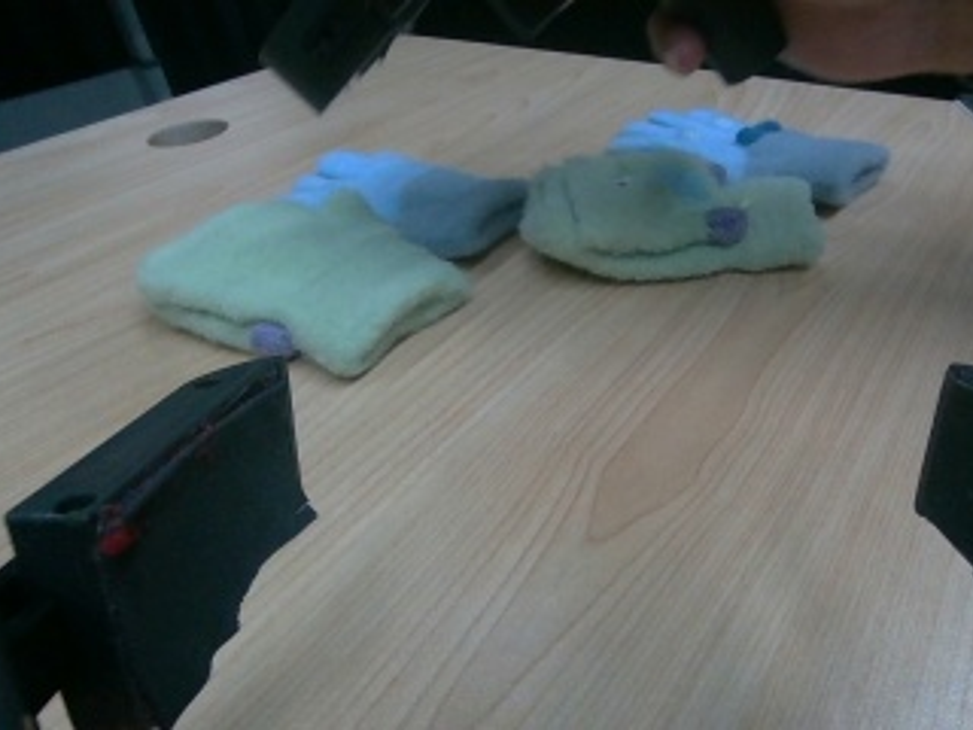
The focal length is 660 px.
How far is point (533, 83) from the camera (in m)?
0.458
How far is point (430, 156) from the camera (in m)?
0.364
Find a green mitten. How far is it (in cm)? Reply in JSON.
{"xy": [290, 281], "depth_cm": 22.8}
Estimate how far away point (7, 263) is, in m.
0.297
